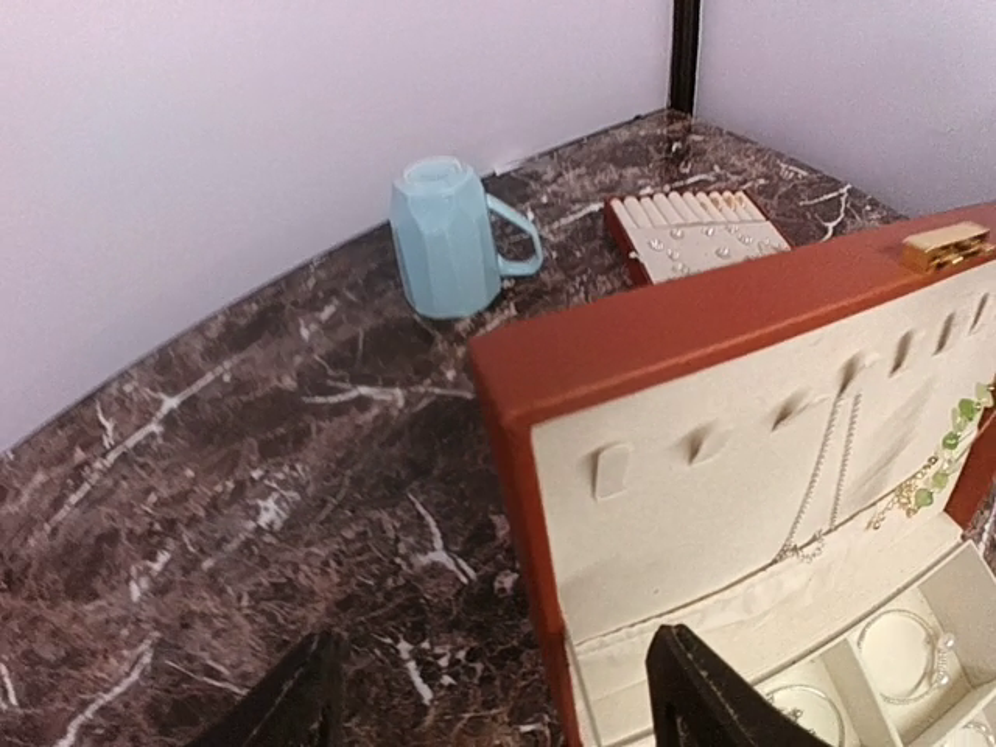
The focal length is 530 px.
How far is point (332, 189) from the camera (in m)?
0.515
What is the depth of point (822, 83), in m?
0.540
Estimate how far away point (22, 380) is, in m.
0.394
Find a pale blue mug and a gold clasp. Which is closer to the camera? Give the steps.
Pale blue mug: at (452, 265), depth ≈ 39.1 cm
Gold clasp: at (936, 249), depth ≈ 8.8 cm
Comparison: 8.8 < 39.1
Answer: gold clasp
